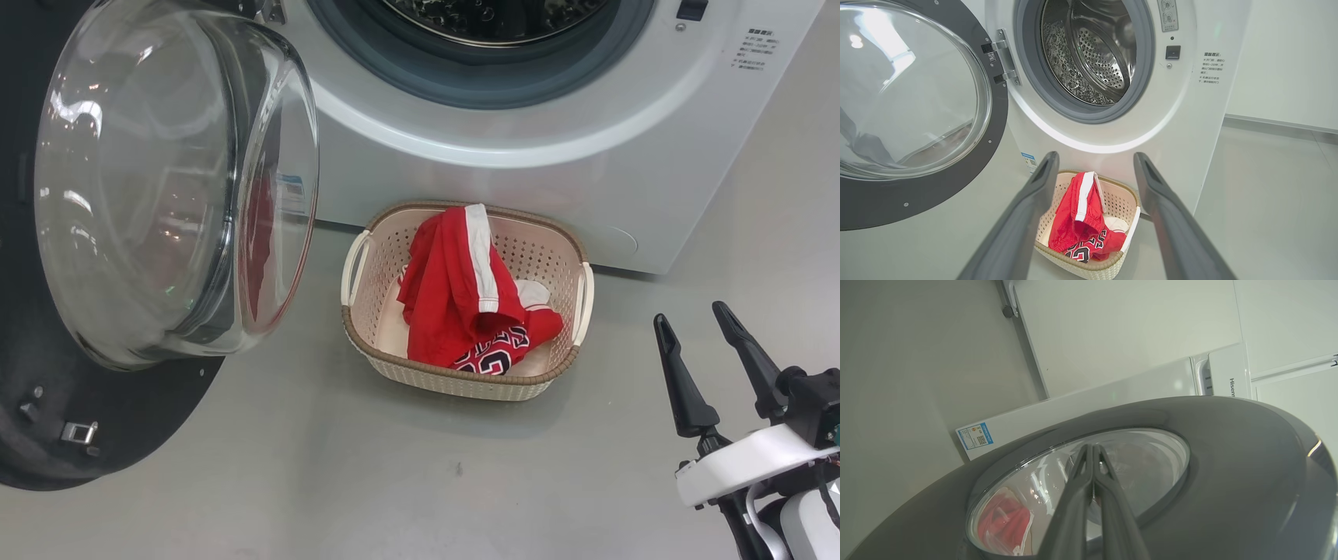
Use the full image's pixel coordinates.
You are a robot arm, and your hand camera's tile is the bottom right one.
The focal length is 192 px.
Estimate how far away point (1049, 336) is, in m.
1.01
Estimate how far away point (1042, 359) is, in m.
1.06
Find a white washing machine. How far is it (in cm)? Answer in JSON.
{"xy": [1113, 392], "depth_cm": 45.5}
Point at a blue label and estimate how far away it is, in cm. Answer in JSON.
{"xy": [974, 435], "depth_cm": 56.1}
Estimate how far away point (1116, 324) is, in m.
0.94
